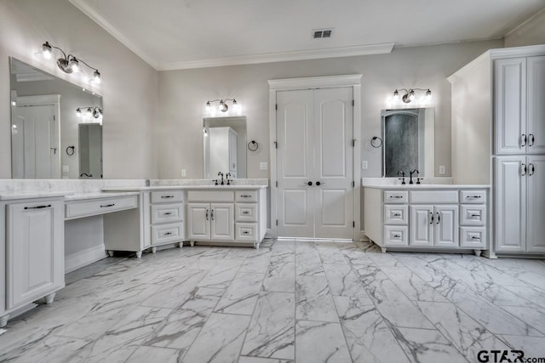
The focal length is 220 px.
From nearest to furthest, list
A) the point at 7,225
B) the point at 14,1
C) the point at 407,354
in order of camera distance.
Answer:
the point at 407,354 → the point at 7,225 → the point at 14,1

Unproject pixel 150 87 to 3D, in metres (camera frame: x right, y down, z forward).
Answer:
(-1.89, -1.45, 3.43)

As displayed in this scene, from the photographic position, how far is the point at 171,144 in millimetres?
3570

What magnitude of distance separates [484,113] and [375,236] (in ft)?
6.15

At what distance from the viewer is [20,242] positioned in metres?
1.38

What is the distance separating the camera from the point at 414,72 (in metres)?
3.15

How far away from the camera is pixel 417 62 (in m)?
3.15

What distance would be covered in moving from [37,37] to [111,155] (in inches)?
49.1

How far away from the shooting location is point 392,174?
318cm

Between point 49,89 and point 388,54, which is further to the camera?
point 388,54

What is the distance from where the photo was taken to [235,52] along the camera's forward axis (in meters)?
3.29

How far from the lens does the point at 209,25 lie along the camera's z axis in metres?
2.71

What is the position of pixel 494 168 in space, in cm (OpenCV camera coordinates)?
(246, -14, 246)

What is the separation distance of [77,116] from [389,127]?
12.6ft

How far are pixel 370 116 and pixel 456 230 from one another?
1.80 meters

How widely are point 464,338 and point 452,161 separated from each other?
8.52 feet

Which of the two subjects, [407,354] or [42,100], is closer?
[407,354]

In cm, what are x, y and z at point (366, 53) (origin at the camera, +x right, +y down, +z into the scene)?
(137, -186, 322)

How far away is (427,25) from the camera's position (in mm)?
2768

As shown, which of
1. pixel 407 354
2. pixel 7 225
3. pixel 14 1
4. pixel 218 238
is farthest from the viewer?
pixel 218 238

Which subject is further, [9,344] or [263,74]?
[263,74]

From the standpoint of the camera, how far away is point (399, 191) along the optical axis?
2631mm

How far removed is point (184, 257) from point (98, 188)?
1250 mm
